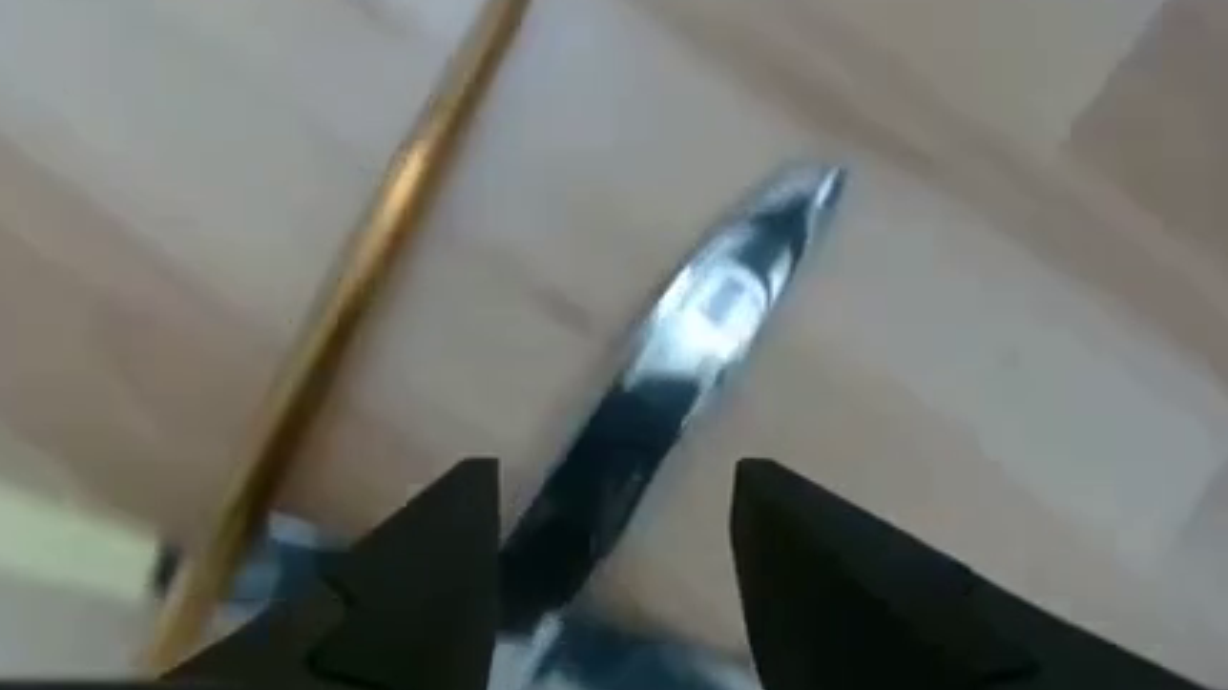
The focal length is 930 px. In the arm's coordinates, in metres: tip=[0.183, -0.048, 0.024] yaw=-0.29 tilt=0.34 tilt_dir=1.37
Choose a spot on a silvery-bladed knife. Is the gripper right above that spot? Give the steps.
Silvery-bladed knife: pixel (671, 365)
Going straight down, the gripper lands at: (613, 451)
Error right in the picture ≈ 0.008 m
Error up in the picture ≈ 0.014 m
Picture right, in the arm's axes = (cos(yaw), sin(yaw)) = (cos(-0.29), sin(-0.29)) = (0.958, -0.286)
Picture up, in the arm's axes = (-sin(yaw), cos(yaw)) = (0.286, 0.958)
Move = error right × picture right + error up × picture up = 0.008 × (0.958, -0.286) + 0.014 × (0.286, 0.958) = (0.012, 0.011) m
Goal = tip + move = (0.183, -0.048) + (0.012, 0.011) = (0.195, -0.037) m
Length of the move = √(0.012² + 0.011²) = 0.016 m
Lined up (within 0.02 m)? 0.016 < 0.02, so yes
